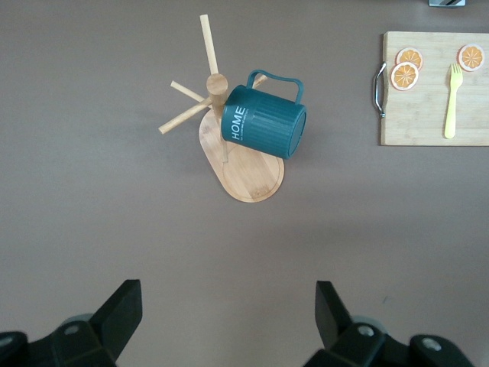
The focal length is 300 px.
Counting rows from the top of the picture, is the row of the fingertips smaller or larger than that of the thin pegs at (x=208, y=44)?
Larger
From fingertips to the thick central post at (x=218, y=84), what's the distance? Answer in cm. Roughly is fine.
25 centimeters
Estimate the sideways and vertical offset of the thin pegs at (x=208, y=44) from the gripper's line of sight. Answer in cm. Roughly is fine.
Left: 4 centimeters, up: 22 centimeters
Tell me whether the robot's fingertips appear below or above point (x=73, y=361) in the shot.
Above
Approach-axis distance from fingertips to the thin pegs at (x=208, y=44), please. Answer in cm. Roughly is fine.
21 centimeters
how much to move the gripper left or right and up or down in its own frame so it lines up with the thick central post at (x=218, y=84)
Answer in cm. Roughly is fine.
Left: 2 centimeters, up: 16 centimeters
